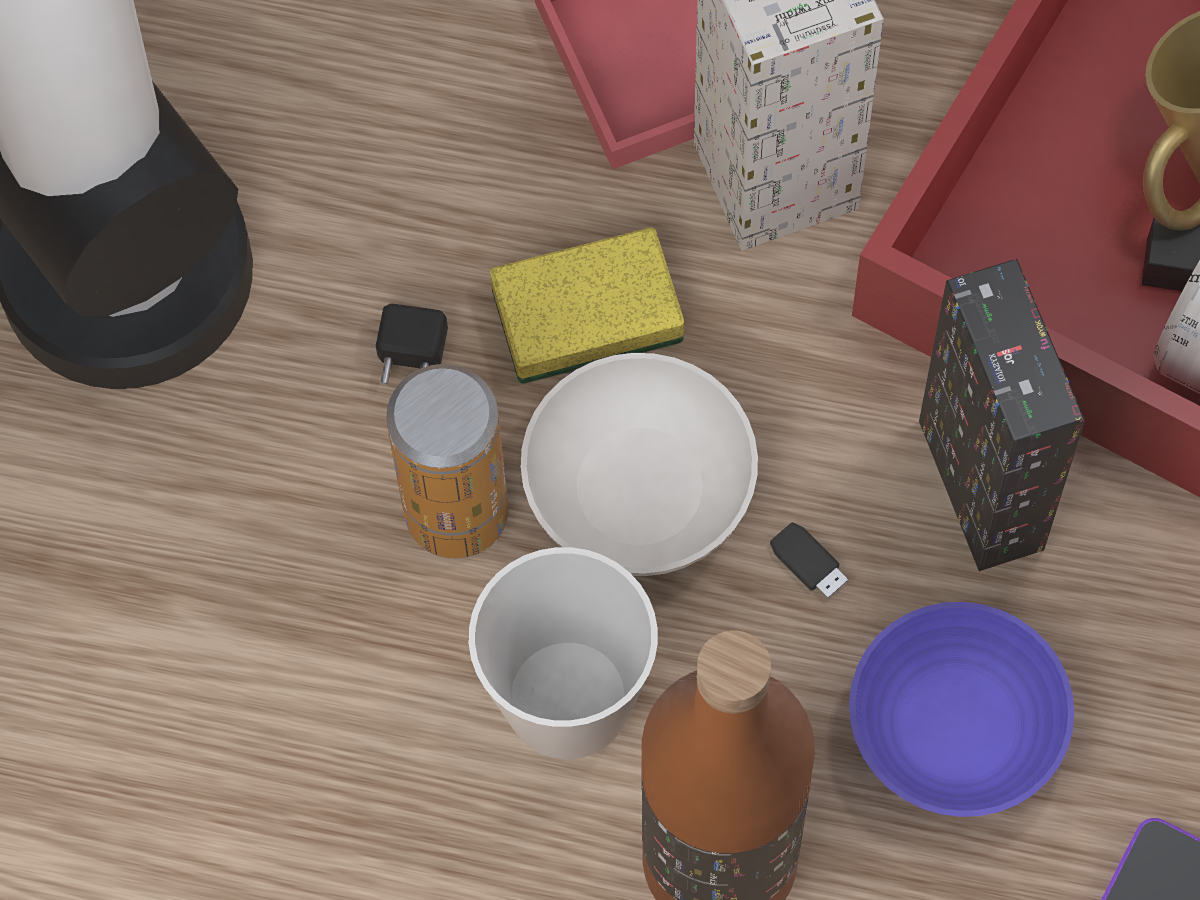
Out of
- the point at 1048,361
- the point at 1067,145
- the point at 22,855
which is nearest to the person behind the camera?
the point at 1048,361

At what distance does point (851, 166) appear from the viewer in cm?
172.9

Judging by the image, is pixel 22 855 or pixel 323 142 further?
pixel 323 142

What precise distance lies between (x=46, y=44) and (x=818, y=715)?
1.676 feet

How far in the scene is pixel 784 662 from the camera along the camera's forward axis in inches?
66.52

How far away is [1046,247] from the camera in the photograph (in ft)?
5.804

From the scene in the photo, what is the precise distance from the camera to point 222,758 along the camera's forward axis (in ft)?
5.496

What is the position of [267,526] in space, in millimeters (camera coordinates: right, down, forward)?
(-169, 39, 1720)

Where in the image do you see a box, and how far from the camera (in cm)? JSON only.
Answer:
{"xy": [784, 109], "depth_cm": 163.9}

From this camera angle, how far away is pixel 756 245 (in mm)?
1774

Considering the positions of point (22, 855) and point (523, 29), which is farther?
point (523, 29)

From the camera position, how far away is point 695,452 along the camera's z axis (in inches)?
67.98

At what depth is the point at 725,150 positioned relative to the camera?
5.639 feet

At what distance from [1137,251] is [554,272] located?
0.306 meters

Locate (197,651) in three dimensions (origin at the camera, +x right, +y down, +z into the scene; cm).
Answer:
(-20.2, 10.1, 169.6)

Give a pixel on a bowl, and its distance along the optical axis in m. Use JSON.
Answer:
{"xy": [640, 462], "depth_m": 1.726}

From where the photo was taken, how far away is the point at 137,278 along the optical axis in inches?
65.14

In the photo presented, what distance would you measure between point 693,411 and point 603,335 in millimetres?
60

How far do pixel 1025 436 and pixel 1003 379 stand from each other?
0.030m
